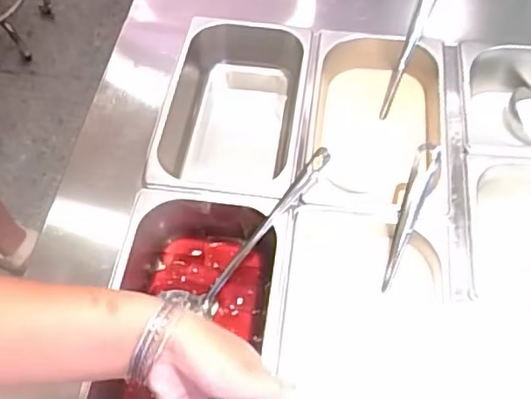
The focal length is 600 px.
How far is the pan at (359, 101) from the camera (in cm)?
70.8
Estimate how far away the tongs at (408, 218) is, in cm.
60.8
